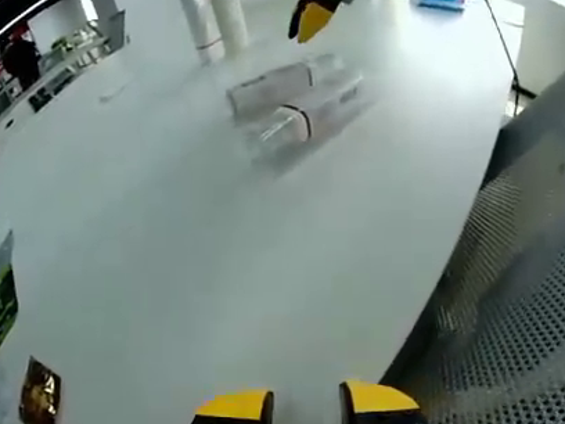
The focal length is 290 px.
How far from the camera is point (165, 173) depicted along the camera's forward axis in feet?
0.802

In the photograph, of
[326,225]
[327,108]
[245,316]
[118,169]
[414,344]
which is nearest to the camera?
[414,344]

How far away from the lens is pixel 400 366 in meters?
0.121

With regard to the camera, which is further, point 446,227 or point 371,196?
point 371,196

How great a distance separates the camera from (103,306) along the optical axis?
6.72 inches

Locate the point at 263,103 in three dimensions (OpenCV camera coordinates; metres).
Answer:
(-0.019, -0.106, 0.272)

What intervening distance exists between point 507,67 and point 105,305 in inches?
21.84

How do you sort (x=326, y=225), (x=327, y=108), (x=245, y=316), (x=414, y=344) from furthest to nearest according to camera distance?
(x=327, y=108), (x=326, y=225), (x=245, y=316), (x=414, y=344)

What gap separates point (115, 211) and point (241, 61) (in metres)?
0.279

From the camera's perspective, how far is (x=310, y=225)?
0.180m

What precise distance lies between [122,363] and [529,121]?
15.20 inches

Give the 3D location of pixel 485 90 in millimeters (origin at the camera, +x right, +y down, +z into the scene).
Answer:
(226, -150, 259)

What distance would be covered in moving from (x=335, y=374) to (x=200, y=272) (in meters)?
0.100

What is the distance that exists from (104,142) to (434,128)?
0.375 m

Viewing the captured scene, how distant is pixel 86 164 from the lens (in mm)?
303

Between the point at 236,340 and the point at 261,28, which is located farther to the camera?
the point at 261,28

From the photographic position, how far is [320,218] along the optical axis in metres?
0.181

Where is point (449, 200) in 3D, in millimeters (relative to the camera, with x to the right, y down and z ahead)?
(110, -11, 173)

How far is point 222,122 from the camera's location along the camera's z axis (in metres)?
0.278

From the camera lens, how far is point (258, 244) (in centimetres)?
17.8

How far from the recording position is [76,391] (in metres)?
0.133

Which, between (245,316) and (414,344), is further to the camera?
(245,316)

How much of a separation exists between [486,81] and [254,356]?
1.262 ft
